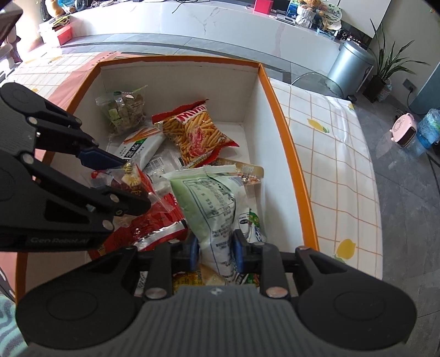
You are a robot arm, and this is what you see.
Distance (the point at (257,30), the pale green snack bag @ (217,203)) = 1561 mm
est. distance the point at (230,218) to the point at (283,229) = 74 mm
the pale green snack bag @ (217,203) vs the point at (65,281) nearer = the point at (65,281)
Distance (the point at (365,112), the point at (364,41)) = 670 mm
the point at (65,281) / the point at (335,168) distance = 362 mm
distance camera to the point at (283,229) = 171 mm
the point at (257,30) depth (from camera) = 1160 mm
distance camera to the point at (230,218) = 121 mm
